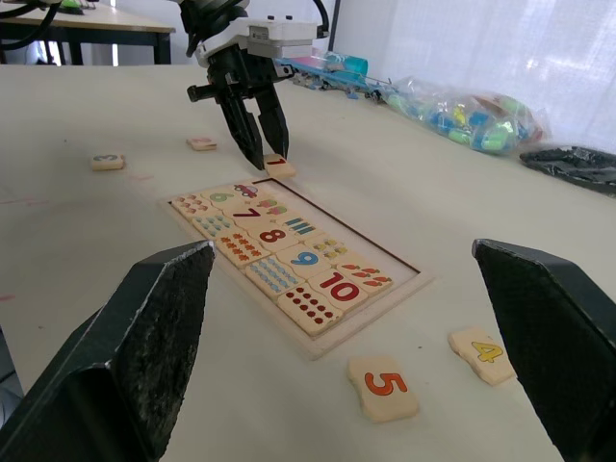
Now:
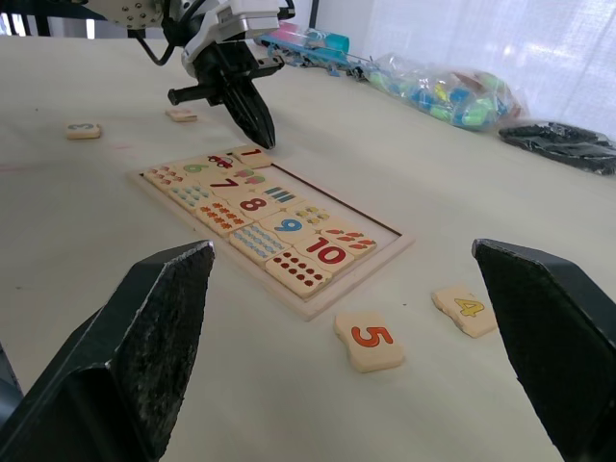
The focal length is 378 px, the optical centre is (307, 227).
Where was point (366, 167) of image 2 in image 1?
[383, 197]
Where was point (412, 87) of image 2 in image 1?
[431, 110]
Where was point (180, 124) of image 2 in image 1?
[200, 153]
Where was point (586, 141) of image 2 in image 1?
[612, 165]
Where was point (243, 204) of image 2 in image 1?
[262, 235]
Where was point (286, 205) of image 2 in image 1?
[305, 237]
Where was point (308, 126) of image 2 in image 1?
[326, 153]
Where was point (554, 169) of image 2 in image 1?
[578, 196]
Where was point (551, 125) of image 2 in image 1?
[574, 149]
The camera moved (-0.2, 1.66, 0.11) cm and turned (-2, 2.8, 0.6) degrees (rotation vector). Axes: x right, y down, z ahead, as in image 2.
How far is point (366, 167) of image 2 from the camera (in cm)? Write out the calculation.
Same point in image 1: (383, 197)
Lens distortion: small
Corrected for the turn = (383, 197) rotated by (2, -2.8, -0.6) degrees = (364, 183)
Parallax in y = 183 - 167 = 16 px
Pixels from centre = 183 - 227 = -44 px
Depth = (focal length * move down - pixels from centre * move ahead) / parallax = (378 * 1.66 - (-44) * 0.11) / 16 = (627.48 - (-4.84)) / 16 = 632.32 / 16 = 39.5 cm
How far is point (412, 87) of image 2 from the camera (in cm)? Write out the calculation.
Same point in image 1: (431, 110)
Lens distortion: small
Corrected for the turn = (431, 110) rotated by (2, -2.8, -0.6) degrees = (411, 96)
Parallax in y = 96 - 87 = 9 px, too small to triangulate
Depth ≈ 66.5 cm
